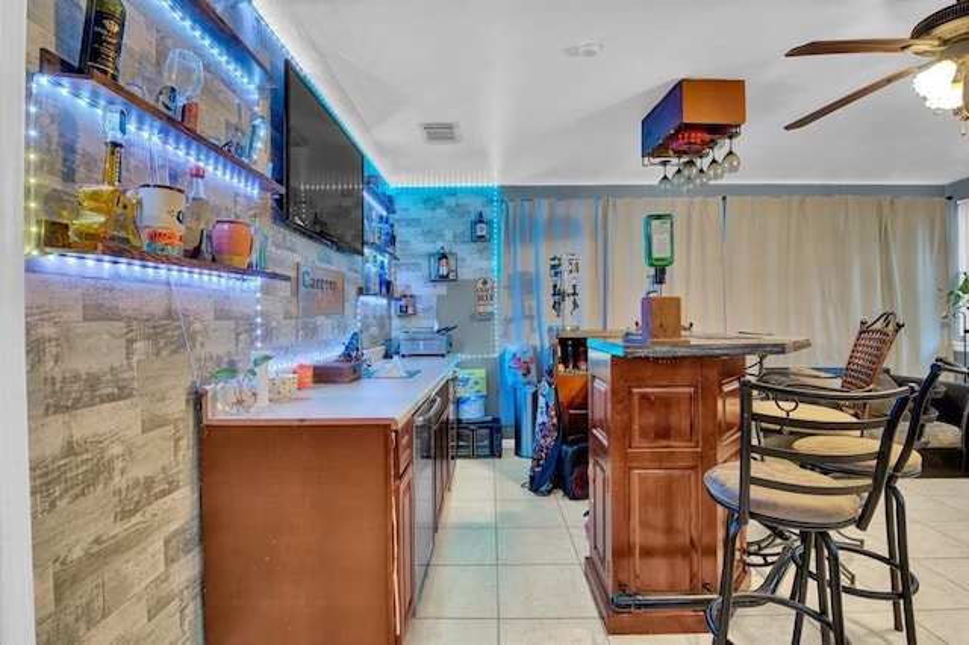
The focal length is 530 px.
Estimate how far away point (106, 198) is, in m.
1.198
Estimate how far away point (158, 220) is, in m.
1.354
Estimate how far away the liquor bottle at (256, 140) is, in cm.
205.5
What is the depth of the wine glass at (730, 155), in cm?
304.1
